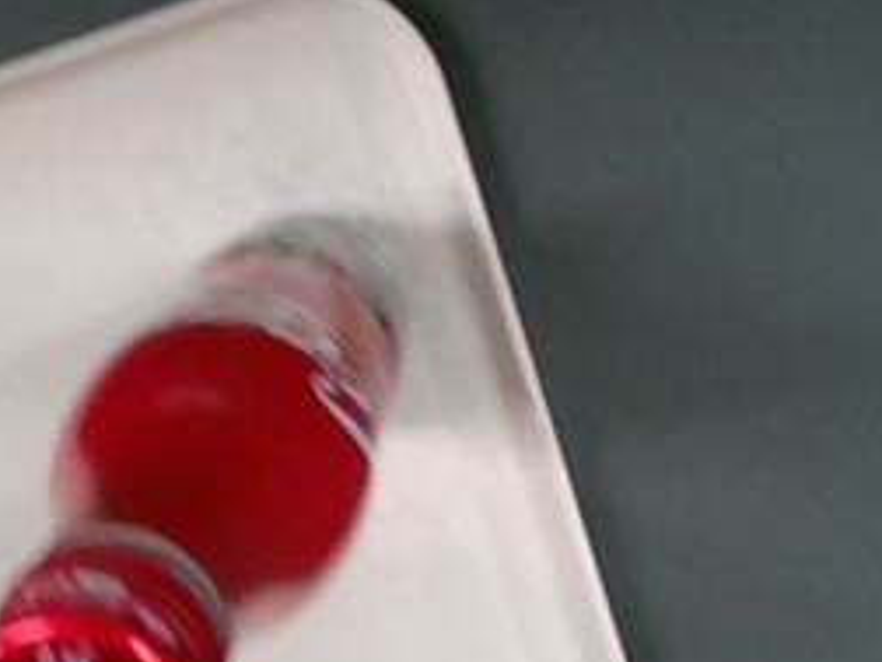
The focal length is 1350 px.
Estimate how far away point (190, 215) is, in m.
0.322
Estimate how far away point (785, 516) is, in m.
0.322
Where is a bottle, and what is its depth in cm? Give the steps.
Pixel: (215, 457)
Endpoints: (67, 426), (292, 593)
Apparent size = sqrt((292 - 67)^2 + (593 - 426)^2) = 280 px
Physical size: about 4.8 cm
Distance = focal length * physical size / apparent size = 1350 * 4.8 / 280 = 23.1 cm
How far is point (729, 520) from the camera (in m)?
0.323
